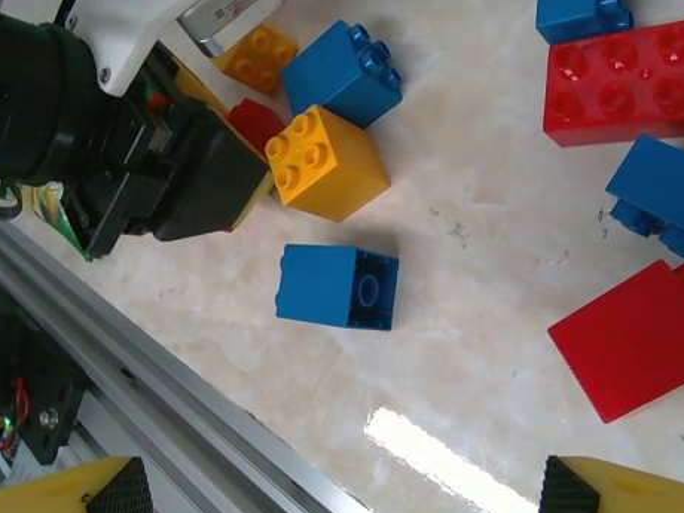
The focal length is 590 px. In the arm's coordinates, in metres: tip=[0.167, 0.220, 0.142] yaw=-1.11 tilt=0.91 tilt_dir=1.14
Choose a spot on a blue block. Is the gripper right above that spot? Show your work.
Blue block: pixel (341, 287)
Spot straight below the gripper: (592, 434)
Gap right in the picture ≈ -0.079 m
Gap up in the picture ≈ 0.054 m
Picture right, in the arm's axes = (cos(yaw), sin(yaw)) = (cos(-1.11), sin(-1.11)) = (0.445, -0.896)
Picture up, in the arm's axes = (-sin(yaw), cos(yaw)) = (0.896, 0.445)
Move = gap right · picture right + gap up · picture up = -0.079 · (0.445, -0.896) + 0.054 · (0.896, 0.445) = (0.013, 0.095) m
New position = tip + move = (0.167, 0.220) + (0.013, 0.095) = (0.180, 0.315) m
Distance to move = √(0.013² + 0.095²) = 0.096 m
Lined up (within 0.02 m)? 0.096 ≥ 0.02, so no
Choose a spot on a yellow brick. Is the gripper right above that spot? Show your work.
Yellow brick: pixel (329, 170)
Spot straight below the gripper: (592, 434)
Gap right in the picture ≈ -0.080 m
Gap up in the picture ≈ 0.100 m
Picture right, in the arm's axes = (cos(yaw), sin(yaw)) = (cos(-1.11), sin(-1.11)) = (0.445, -0.896)
Picture up, in the arm's axes = (-sin(yaw), cos(yaw)) = (0.896, 0.445)
Move = gap right · picture right + gap up · picture up = -0.080 · (0.445, -0.896) + 0.100 · (0.896, 0.445) = (0.054, 0.116) m
New position = tip + move = (0.167, 0.220) + (0.054, 0.116) = (0.221, 0.336) m
Distance to move = √(0.054² + 0.116²) = 0.128 m
Lined up (within 0.02 m)? 0.128 ≥ 0.02, so no
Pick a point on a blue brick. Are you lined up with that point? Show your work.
Blue brick: pixel (345, 73)
Spot straight below the gripper: (592, 434)
Gap right in the picture ≈ -0.075 m
Gap up in the picture ≈ 0.143 m
Picture right, in the arm's axes = (cos(yaw), sin(yaw)) = (cos(-1.11), sin(-1.11)) = (0.445, -0.896)
Picture up, in the arm's axes = (-sin(yaw), cos(yaw)) = (0.896, 0.445)
Move = gap right · picture right + gap up · picture up = -0.075 · (0.445, -0.896) + 0.143 · (0.896, 0.445) = (0.095, 0.131) m
New position = tip + move = (0.167, 0.220) + (0.095, 0.131) = (0.262, 0.351) m
Distance to move = √(0.095² + 0.131²) = 0.162 m
Lined up (within 0.02 m)? 0.162 ≥ 0.02, so no
